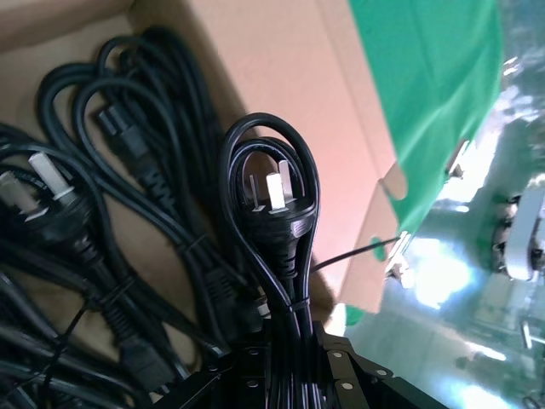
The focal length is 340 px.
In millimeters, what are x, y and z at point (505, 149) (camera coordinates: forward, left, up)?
(3112, -2178, 538)

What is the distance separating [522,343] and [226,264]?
459.1cm

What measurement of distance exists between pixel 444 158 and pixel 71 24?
1.600 ft

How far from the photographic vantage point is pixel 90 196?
7.21 inches

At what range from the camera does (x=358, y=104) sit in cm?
33.9

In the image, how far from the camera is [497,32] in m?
0.582

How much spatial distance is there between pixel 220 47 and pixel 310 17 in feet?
0.420

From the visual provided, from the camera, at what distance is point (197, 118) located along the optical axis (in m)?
0.192

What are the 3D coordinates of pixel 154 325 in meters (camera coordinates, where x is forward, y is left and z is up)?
(0.211, 0.076, -0.075)

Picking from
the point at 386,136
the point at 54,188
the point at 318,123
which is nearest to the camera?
the point at 54,188

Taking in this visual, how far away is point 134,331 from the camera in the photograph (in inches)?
7.97

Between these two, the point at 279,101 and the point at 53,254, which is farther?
the point at 279,101

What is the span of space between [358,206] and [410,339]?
7.292 feet

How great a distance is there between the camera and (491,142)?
2.924 m

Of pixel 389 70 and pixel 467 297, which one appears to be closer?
pixel 389 70

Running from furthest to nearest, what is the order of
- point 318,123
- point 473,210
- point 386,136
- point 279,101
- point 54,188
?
point 473,210 → point 386,136 → point 318,123 → point 279,101 → point 54,188

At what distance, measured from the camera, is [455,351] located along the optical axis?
8.712 ft

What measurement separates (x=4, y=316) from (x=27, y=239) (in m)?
0.037

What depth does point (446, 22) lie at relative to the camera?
463mm

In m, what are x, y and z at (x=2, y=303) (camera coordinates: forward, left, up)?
(0.148, 0.122, -0.044)

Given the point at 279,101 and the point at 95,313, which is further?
the point at 279,101

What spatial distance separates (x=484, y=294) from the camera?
9.654 feet

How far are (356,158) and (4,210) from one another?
0.899 ft
